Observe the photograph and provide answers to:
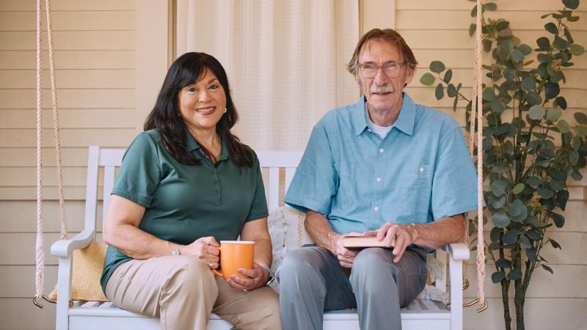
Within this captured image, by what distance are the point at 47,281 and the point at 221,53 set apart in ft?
4.35

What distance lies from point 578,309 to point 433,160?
149cm

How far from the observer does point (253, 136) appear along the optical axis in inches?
115

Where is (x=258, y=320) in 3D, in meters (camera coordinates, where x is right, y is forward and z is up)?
(-0.10, 2.00, -0.46)

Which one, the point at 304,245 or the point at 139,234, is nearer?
the point at 139,234

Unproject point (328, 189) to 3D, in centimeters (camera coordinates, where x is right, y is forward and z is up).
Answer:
(12, 233, -9)

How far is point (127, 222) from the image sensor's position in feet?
6.63

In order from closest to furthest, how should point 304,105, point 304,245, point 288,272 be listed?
point 288,272 < point 304,245 < point 304,105

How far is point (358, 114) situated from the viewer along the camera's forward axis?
238 cm

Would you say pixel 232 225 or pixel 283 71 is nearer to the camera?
pixel 232 225

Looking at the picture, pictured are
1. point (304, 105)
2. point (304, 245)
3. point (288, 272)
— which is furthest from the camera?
point (304, 105)

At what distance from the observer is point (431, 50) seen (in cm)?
315

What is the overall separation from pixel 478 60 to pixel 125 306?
4.27 feet

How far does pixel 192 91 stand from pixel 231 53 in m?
0.74

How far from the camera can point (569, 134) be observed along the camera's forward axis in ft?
9.70

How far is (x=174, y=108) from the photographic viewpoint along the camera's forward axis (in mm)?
2223

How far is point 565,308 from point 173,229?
2074 millimetres

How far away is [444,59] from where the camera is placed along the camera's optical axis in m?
3.17

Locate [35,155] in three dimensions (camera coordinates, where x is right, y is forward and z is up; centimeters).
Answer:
(-118, 309, 5)

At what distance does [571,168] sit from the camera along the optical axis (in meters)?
3.04

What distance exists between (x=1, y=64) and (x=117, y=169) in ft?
2.33

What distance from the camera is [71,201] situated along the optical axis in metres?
3.06

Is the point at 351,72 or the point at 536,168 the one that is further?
the point at 536,168
